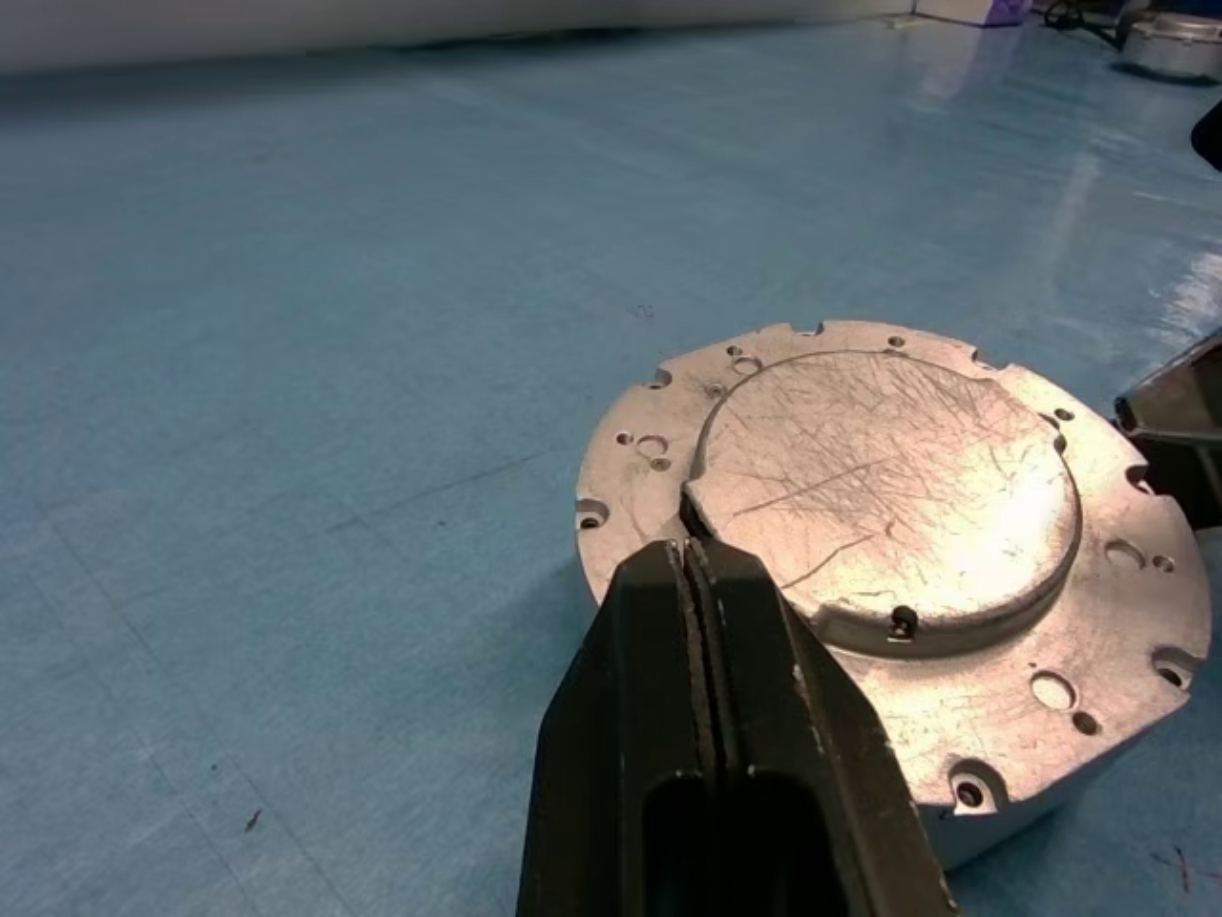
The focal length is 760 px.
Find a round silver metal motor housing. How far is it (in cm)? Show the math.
Position in the image: (961, 526)
Opposite edges: (664, 365), (1141, 731)
Span in the image = √((1141 - 664)² + (731 - 365)²) = 601 px
Real span ≈ 9.2 cm
Distance = focal length × real span / span in the image = 760 × 9.2 / 601 = 11.6 cm
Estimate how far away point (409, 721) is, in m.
0.129
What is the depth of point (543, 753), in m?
0.067
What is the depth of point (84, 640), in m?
0.136
